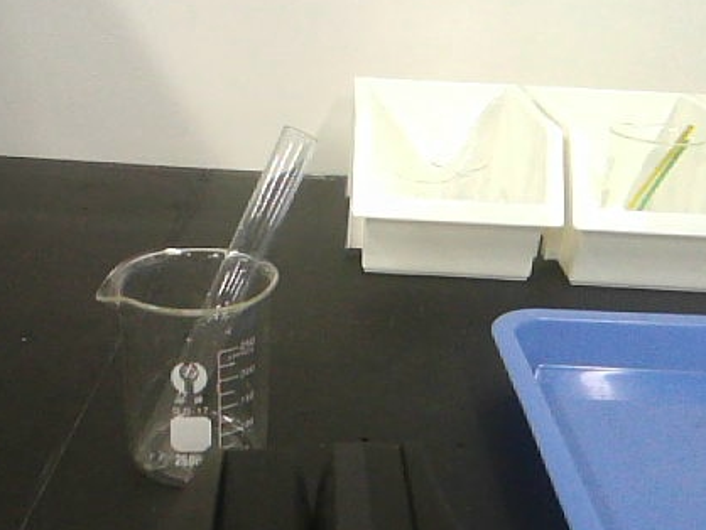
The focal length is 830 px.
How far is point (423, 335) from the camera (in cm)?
55.5
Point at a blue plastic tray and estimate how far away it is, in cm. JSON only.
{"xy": [705, 443], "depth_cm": 44.8}
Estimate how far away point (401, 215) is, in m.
0.602
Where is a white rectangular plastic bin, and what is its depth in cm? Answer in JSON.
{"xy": [456, 176], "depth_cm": 67.9}
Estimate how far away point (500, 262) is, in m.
0.636
